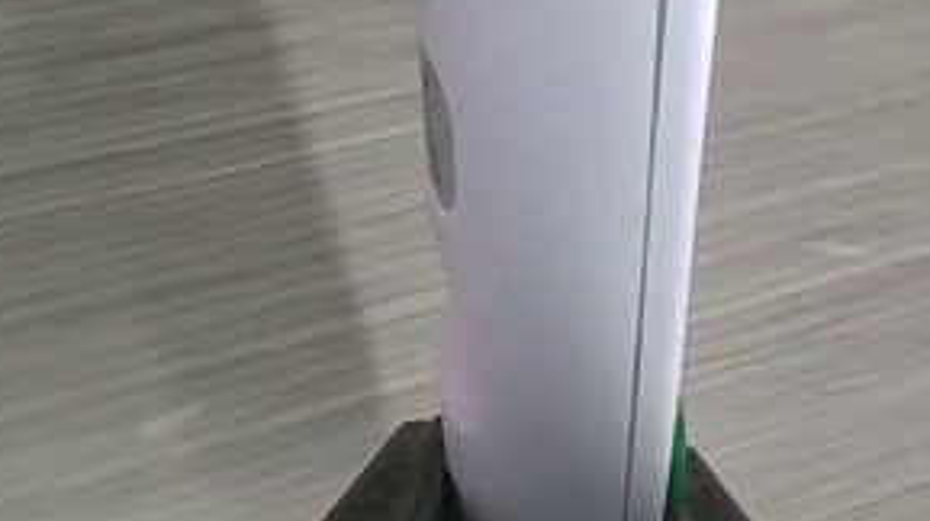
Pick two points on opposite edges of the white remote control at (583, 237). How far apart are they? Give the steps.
Real size ≈ 2.1 cm
Opposite edges: (437, 227), (690, 246)
Size in pixels = √((690 − 437)² + (246 − 227)²) = 254 px
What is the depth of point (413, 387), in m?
0.23
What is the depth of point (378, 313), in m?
0.22
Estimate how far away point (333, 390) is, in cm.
22.4
